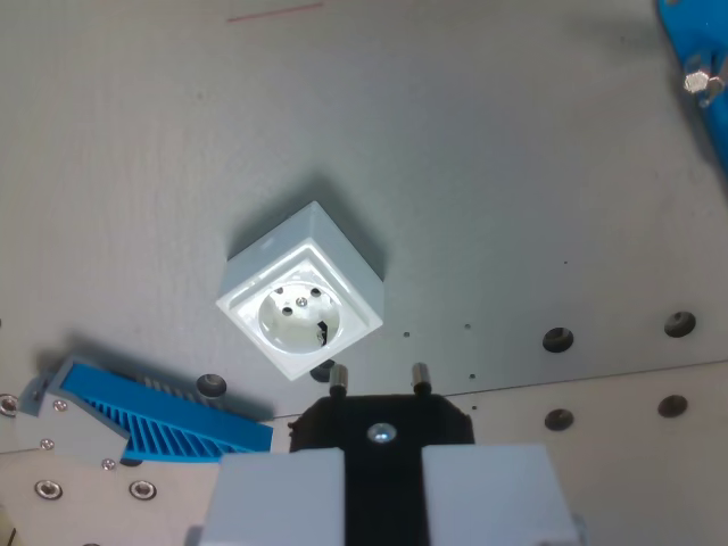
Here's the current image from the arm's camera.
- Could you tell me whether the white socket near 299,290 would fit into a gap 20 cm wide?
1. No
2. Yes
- 2
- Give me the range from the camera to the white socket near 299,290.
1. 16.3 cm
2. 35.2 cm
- 2
